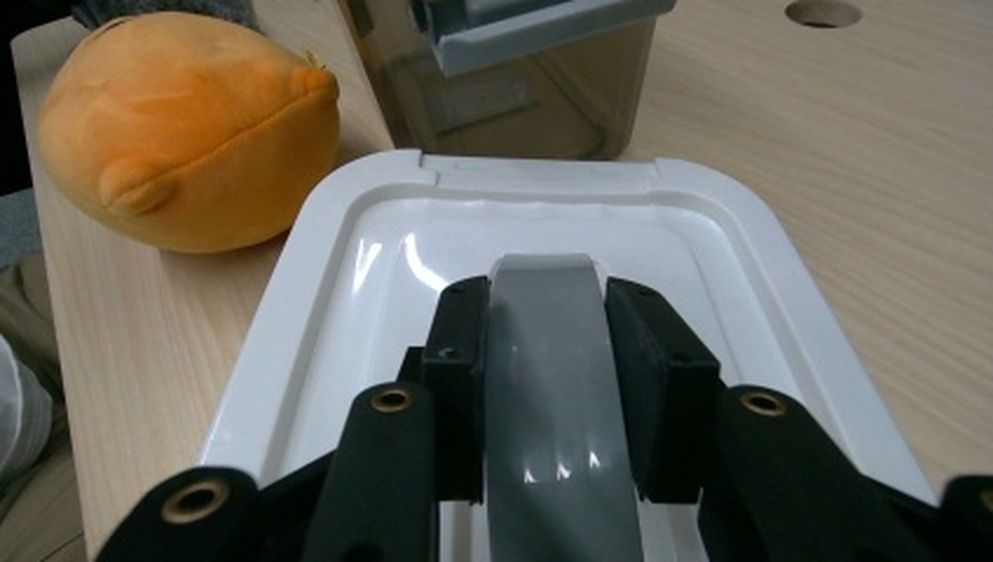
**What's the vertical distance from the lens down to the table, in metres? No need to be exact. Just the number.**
0.19

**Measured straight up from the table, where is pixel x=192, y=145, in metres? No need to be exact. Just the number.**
0.08

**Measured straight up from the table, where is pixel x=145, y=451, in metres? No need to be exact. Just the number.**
0.00

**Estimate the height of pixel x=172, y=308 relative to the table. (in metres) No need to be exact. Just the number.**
0.00

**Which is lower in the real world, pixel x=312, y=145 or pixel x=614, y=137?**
pixel x=614, y=137

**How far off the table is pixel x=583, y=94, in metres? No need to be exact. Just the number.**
0.05

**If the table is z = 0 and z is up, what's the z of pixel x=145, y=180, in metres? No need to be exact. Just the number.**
0.08

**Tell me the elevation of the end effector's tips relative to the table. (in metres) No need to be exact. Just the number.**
0.09

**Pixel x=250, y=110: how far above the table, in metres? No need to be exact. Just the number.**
0.08

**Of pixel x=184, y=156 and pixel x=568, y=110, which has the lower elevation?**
pixel x=568, y=110

